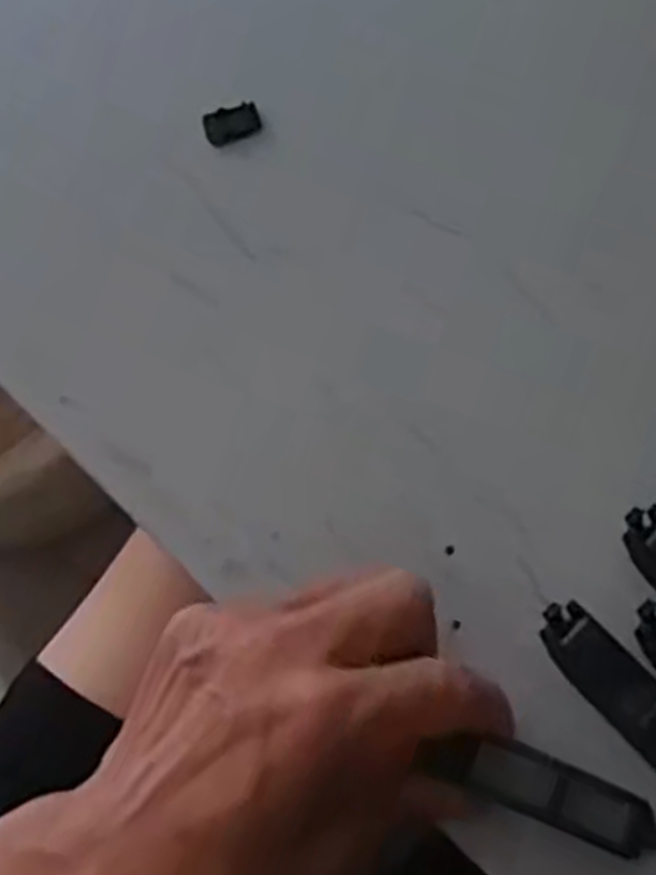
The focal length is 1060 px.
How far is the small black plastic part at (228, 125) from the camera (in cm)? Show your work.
Edge pixels: (204, 136), (261, 113)
Physical size ≈ 2.2 cm
Size in pixels = √((261 − 204)² + (136 − 113)²) = 61 px
Distance from the camera = focal length × physical size / size in pixels = 1060 × 2.2 / 61 = 38.2 cm
